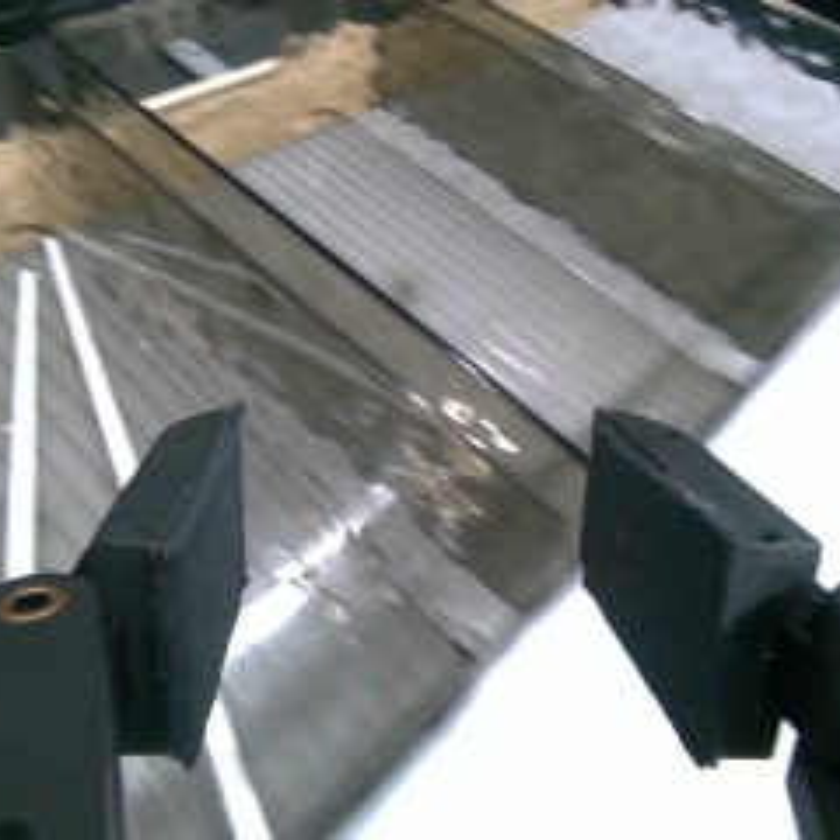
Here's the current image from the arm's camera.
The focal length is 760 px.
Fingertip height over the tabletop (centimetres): 12.5
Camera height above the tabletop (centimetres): 21.6
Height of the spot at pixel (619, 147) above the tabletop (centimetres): 5.8
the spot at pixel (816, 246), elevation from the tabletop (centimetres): 5.8
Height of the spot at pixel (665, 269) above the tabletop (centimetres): 1.9
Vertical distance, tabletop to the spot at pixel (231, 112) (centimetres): 2.0
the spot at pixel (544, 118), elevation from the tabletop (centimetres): 5.4
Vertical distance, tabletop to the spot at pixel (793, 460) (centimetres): 0.0
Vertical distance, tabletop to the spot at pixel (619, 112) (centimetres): 6.9
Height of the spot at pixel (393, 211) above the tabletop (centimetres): 0.0
